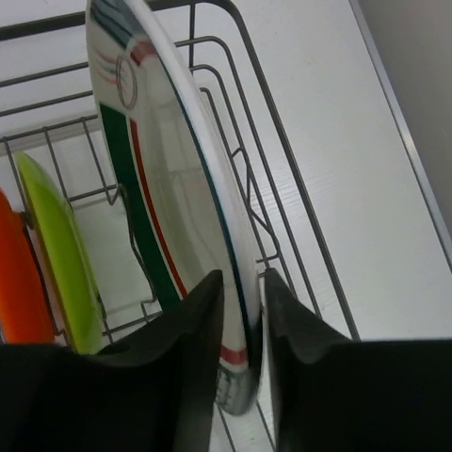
Q: The orange plate near (8, 264): left or right of the hand?
A: left
Q: Say whether the arm needs to shift left or right to align with the dish rack near (224, 96).
A: left
Q: How far forward along the tool axis does the orange plate near (8, 264) sit relative to the gripper's fingertips?
A: around 2.1 cm
